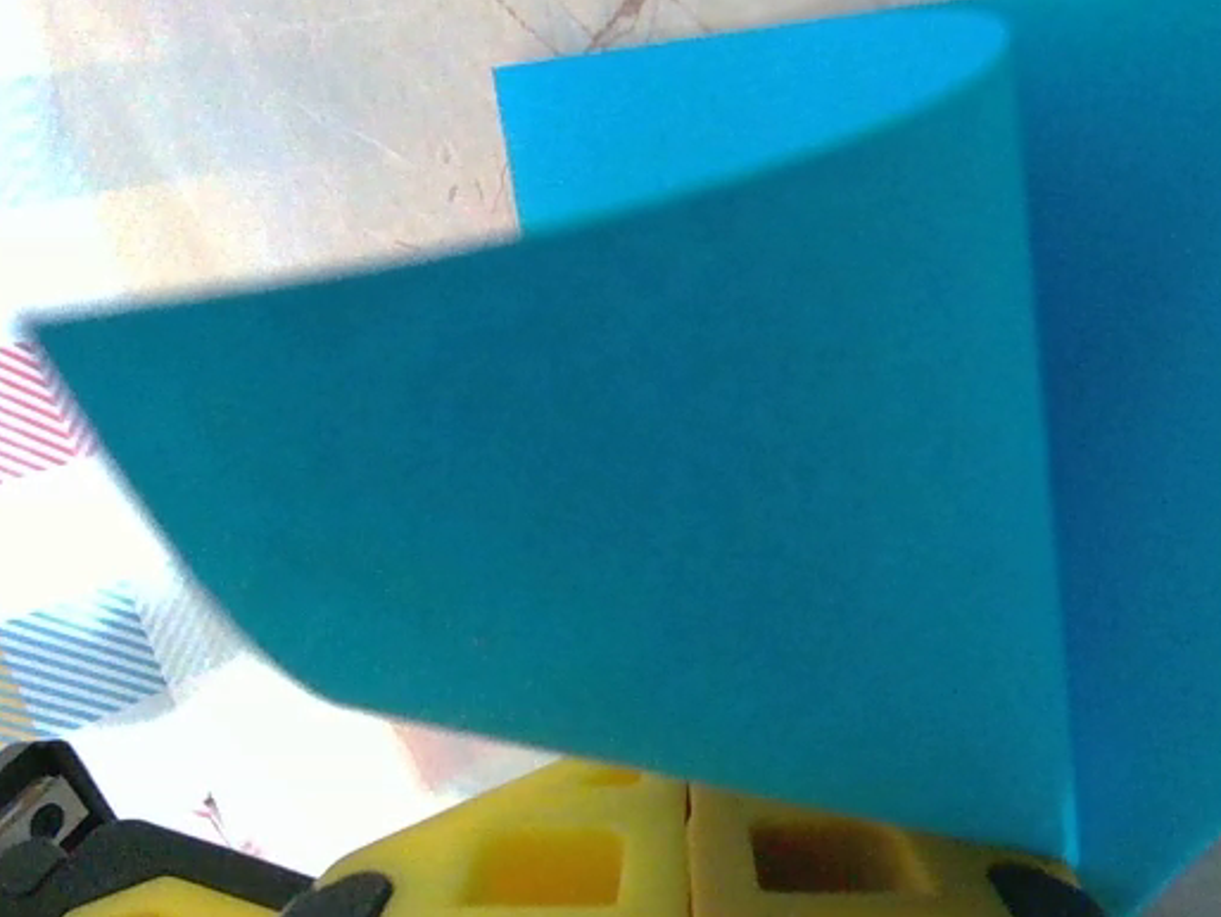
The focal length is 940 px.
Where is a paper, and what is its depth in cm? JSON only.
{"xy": [811, 519], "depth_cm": 5.3}
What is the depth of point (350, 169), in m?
0.118
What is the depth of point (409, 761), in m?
0.190
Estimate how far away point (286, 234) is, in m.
0.144
